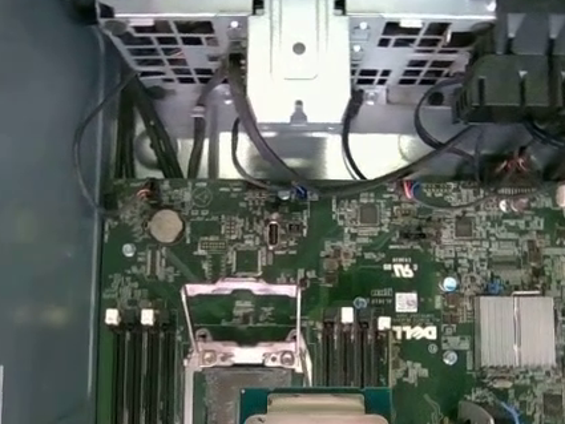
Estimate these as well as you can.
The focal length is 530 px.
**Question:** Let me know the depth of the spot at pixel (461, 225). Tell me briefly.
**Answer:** Approximately 32.2 cm.

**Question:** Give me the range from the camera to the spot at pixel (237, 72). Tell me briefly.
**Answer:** About 27.0 cm.

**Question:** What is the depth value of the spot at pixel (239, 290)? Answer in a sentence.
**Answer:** It's about 31.7 cm away.

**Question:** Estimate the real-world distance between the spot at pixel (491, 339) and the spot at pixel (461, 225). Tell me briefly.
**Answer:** approx 7.0 cm

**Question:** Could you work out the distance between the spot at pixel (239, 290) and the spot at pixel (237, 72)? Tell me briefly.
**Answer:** Roughly 12.6 cm in a straight line.

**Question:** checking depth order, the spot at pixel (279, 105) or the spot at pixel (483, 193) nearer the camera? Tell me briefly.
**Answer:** Going with the spot at pixel (279, 105).

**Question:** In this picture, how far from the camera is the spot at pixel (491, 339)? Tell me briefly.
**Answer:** Around 30.2 cm.

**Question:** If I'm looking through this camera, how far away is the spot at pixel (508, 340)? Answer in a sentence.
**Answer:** Its depth is about 30.1 cm.

